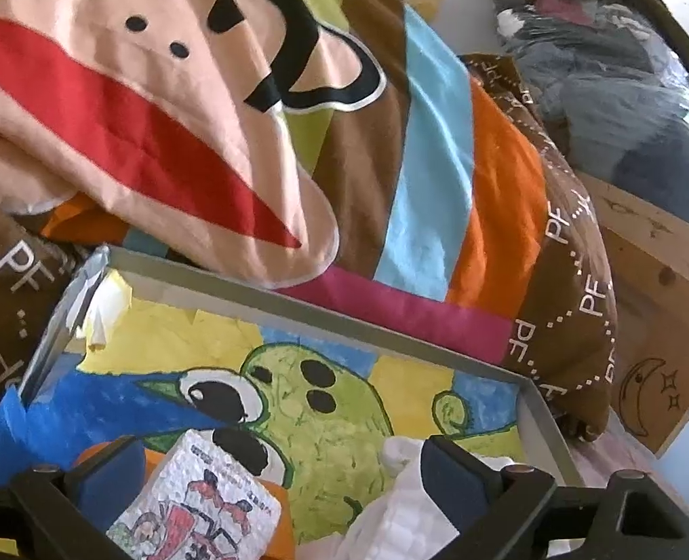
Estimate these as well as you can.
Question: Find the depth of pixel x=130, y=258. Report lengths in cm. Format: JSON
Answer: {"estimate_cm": 30.5}

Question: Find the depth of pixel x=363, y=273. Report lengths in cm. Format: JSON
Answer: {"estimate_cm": 35.3}

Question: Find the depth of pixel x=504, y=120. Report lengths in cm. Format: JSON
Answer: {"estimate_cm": 43.8}

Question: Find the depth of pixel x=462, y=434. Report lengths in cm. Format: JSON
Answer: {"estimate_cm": 35.7}

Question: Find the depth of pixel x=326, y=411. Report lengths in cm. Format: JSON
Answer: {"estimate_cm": 31.6}

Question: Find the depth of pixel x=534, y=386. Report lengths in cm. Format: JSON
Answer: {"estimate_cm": 40.1}

